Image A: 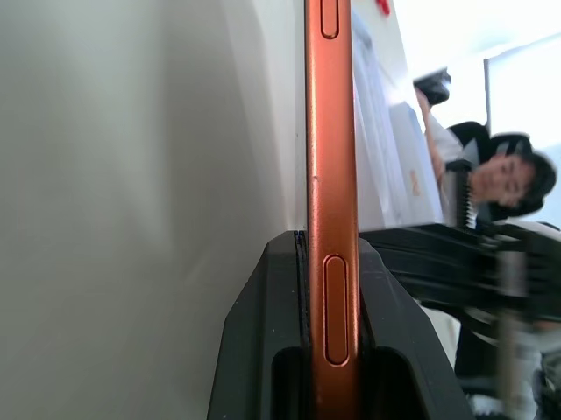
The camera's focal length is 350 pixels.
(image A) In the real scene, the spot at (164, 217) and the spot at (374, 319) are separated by 5.7 centimeters, point to point.
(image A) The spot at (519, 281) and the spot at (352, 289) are 11.3 centimeters apart.
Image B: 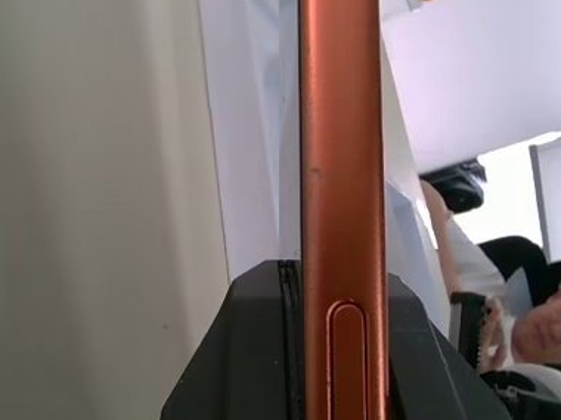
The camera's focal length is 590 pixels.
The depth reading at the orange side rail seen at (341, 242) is 6.2 centimeters.
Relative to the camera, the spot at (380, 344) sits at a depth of 6.0 centimeters.
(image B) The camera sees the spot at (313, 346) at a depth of 6.0 centimeters.
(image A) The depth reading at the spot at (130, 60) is 9.3 centimeters.
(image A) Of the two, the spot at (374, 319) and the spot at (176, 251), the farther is the spot at (176, 251).
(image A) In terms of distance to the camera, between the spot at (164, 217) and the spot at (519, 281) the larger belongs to the spot at (519, 281).
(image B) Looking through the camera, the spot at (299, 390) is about 6.4 centimeters away.
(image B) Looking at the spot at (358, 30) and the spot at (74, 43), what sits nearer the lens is the spot at (358, 30).
